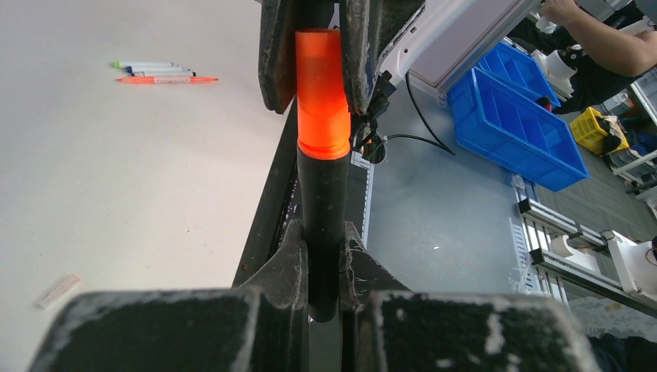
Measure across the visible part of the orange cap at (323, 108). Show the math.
Real size ≈ 3.7 cm
Edge pixels: (321, 29), (325, 159)
Apparent size = sqrt((325 - 321)^2 + (159 - 29)^2) = 130 px
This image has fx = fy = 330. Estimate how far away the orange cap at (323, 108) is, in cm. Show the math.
Distance from the camera = focal length * real size / apparent size = 330 * 3.7 / 130 = 9.4 cm
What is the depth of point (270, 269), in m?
0.089
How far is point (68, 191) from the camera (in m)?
0.356
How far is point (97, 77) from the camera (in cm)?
43.7
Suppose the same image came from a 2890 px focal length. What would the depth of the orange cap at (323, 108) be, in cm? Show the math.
Distance from the camera = focal length * real size / apparent size = 2890 * 3.7 / 130 = 82.3 cm
